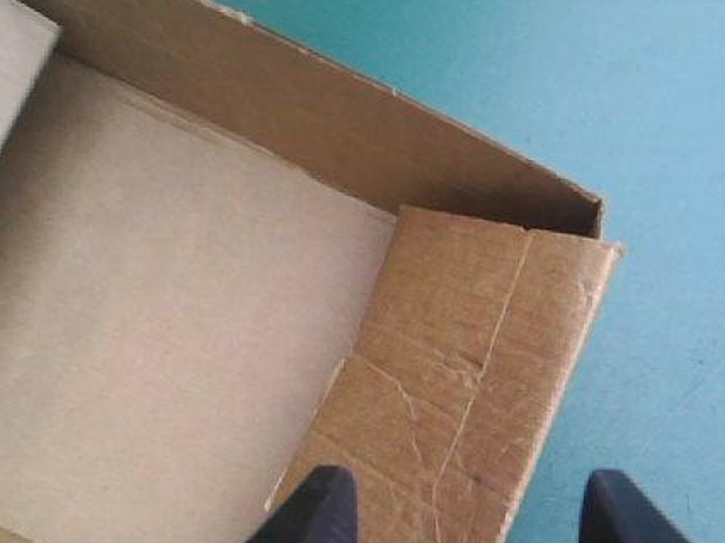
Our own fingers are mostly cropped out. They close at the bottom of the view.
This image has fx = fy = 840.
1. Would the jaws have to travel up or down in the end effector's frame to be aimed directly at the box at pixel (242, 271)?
down
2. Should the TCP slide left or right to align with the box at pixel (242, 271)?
left
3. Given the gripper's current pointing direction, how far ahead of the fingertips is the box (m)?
0.206 m
